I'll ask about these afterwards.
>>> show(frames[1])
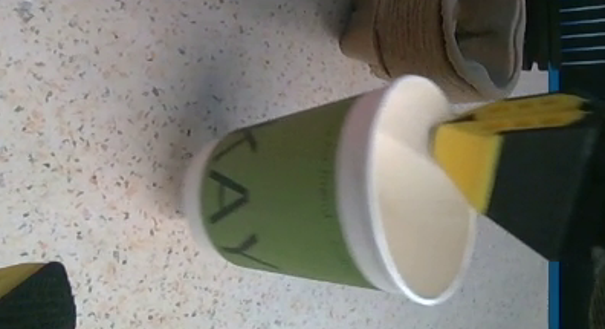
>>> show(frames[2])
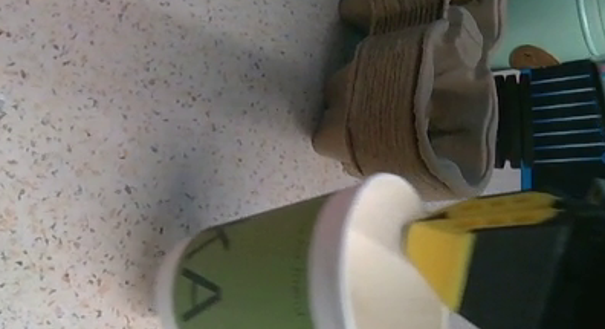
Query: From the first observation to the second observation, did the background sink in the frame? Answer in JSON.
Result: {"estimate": "yes"}
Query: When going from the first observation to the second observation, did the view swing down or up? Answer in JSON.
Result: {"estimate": "up"}
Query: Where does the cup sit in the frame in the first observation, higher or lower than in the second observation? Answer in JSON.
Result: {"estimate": "higher"}
